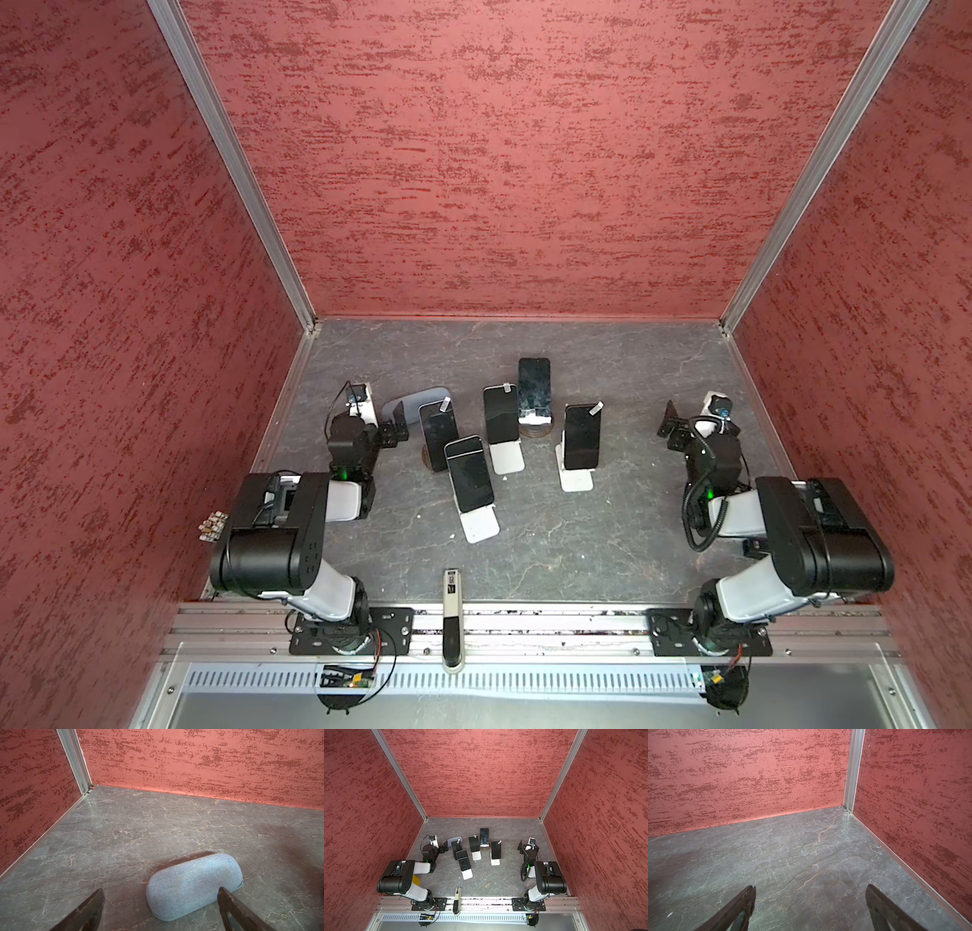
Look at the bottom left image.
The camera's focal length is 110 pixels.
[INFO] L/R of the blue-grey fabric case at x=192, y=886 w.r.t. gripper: right
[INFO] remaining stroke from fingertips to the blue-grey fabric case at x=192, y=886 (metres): 0.051
